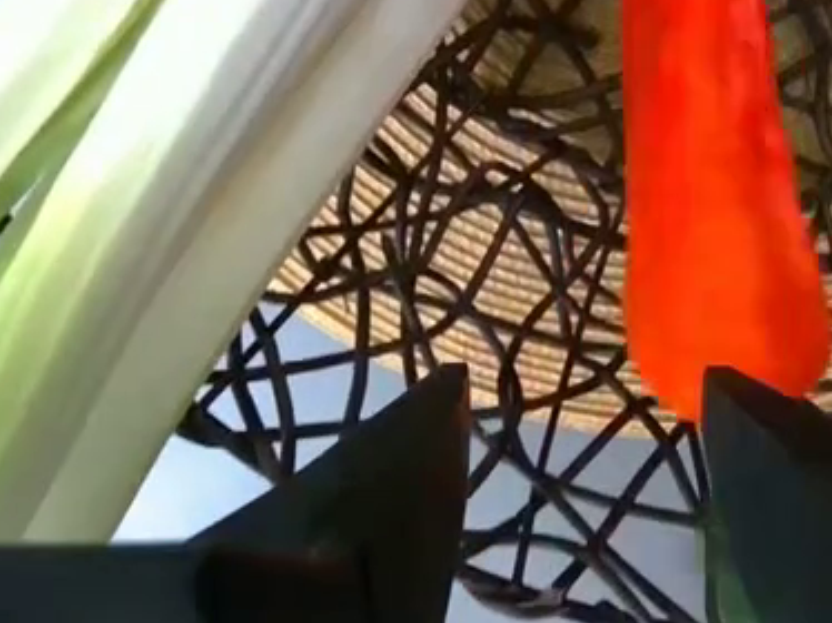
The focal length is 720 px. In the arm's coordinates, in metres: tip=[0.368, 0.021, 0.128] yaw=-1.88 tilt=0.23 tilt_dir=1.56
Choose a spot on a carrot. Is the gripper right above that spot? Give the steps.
Carrot: at (706, 154)
Where the gripper would land: (618, 278)
Gap right in the image ~ 0.016 m
Gap up in the image ~ 0.026 m
Image right, in the arm's axes = (cos(yaw), sin(yaw)) = (cos(-1.88), sin(-1.88)) = (-0.304, -0.953)
Image up, in the arm's axes = (-sin(yaw), cos(yaw)) = (0.953, -0.304)
Move = gap right * image right + gap up * image up = 0.016 * (-0.304, -0.953) + 0.026 * (0.953, -0.304) = (0.020, -0.023) m
Target = tip + move = (0.368, 0.021) + (0.020, -0.023) = (0.388, -0.002) m
Distance to move = sqrt(0.020**2 + (-0.023)**2) = 0.030 m
Lined up (within 0.02 m)? 0.030 >= 0.02, so no
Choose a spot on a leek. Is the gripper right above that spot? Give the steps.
Leek: at (141, 221)
Where the gripper would land: (618, 278)
Gap right in the image ~ -0.064 m
Gap up in the image ~ 0.028 m
Image right, in the arm's axes = (cos(yaw), sin(yaw)) = (cos(-1.88), sin(-1.88)) = (-0.304, -0.953)
Image up, in the arm's axes = (-sin(yaw), cos(yaw)) = (0.953, -0.304)
Move = gap right * image right + gap up * image up = -0.064 * (-0.304, -0.953) + 0.028 * (0.953, -0.304) = (0.046, 0.052) m
Target = tip + move = (0.368, 0.021) + (0.046, 0.052) = (0.414, 0.073) m
Distance to move = sqrt(0.046**2 + 0.052**2) = 0.069 m
Lined up (within 0.02 m)? 0.069 >= 0.02, so no
